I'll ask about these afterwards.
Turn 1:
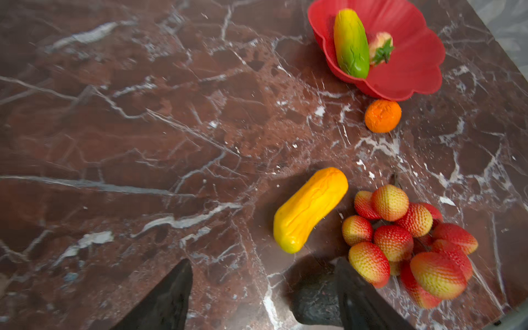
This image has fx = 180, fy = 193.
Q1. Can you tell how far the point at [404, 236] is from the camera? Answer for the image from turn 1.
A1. From the lens, the point at [404, 236] is about 20.1 centimetres away.

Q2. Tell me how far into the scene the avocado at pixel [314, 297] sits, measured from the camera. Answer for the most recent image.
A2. The avocado at pixel [314, 297] lies at roughly 18.8 centimetres from the camera.

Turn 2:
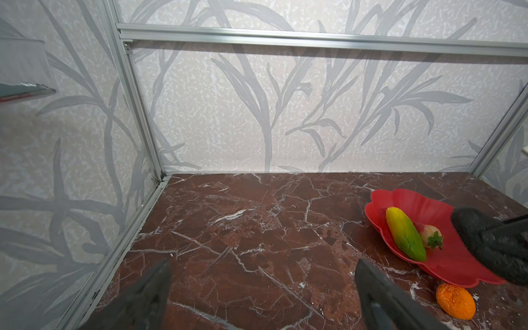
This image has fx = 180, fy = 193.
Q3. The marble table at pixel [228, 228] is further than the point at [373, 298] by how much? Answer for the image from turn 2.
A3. Depth-wise, the marble table at pixel [228, 228] exceeds the point at [373, 298] by 38.6 centimetres.

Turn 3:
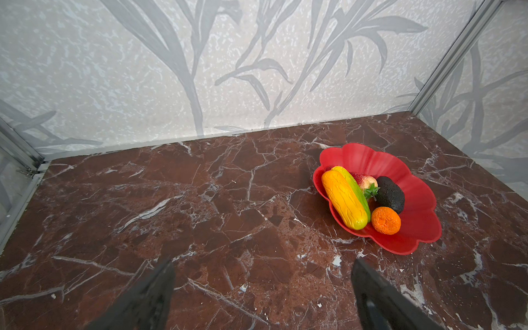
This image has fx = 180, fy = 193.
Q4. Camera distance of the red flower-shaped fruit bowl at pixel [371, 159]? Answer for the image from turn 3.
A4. In camera coordinates, the red flower-shaped fruit bowl at pixel [371, 159] has a depth of 47.1 centimetres.

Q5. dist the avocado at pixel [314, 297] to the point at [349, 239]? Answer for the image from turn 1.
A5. Between the avocado at pixel [314, 297] and the point at [349, 239], the distance is 7.7 centimetres.

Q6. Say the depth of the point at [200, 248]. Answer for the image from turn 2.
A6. The distance from the camera to the point at [200, 248] is 41.9 centimetres.

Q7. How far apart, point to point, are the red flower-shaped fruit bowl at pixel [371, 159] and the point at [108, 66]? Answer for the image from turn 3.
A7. The 3D distance between the red flower-shaped fruit bowl at pixel [371, 159] and the point at [108, 66] comes to 62.6 centimetres.

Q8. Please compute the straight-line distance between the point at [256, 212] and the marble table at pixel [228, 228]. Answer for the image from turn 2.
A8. Between the point at [256, 212] and the marble table at pixel [228, 228], the distance is 9.0 centimetres.

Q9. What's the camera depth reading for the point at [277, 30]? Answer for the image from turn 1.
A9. The depth of the point at [277, 30] is 34.8 centimetres.

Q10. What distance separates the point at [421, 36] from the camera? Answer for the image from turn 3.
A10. The distance from the camera to the point at [421, 36] comes out to 54.5 centimetres.

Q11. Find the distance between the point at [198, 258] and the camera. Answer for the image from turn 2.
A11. The distance between the lens and the point at [198, 258] is 40.0 centimetres.

